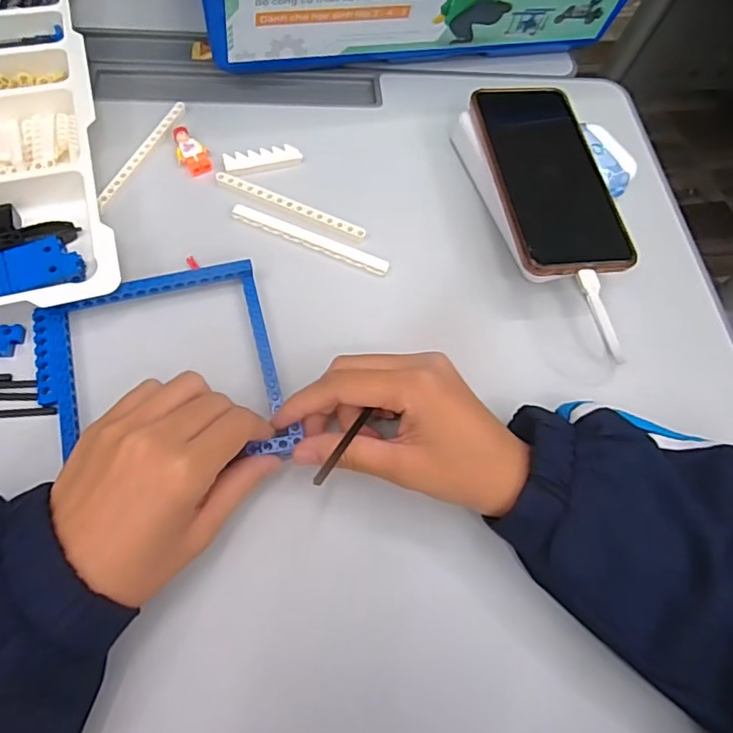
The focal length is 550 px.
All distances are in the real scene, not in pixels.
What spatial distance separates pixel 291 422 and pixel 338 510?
0.194 feet

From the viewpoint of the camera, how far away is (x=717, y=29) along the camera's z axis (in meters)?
1.406

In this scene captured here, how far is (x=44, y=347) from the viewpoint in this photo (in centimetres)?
31.7

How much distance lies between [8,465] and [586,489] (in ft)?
0.997

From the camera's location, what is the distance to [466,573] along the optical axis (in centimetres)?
31.7

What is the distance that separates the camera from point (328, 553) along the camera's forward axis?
31.4 cm

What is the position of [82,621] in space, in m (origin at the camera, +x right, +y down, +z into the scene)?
(-0.112, 0.097, 0.221)

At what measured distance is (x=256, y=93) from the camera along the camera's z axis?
432 mm

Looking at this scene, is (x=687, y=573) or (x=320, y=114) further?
(x=320, y=114)

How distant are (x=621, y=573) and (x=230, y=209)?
31.5 cm

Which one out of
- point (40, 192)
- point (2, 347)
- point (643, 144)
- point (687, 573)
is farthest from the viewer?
point (643, 144)

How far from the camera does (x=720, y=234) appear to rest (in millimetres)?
1329

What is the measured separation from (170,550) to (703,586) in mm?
242

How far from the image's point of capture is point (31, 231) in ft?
1.104

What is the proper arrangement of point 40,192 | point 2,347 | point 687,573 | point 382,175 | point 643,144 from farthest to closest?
point 643,144 > point 382,175 > point 40,192 > point 2,347 > point 687,573

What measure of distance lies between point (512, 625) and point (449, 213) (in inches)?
10.30

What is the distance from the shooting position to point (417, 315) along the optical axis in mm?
375

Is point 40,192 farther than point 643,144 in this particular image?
No

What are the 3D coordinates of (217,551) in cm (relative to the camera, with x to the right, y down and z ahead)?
(-8.1, 9.5, 30.1)

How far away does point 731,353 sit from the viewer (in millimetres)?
401

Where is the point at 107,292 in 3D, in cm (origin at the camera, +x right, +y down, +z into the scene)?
(-16.0, -4.7, 31.8)

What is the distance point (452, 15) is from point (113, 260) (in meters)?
0.326

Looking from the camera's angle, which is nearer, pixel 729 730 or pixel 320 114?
pixel 729 730
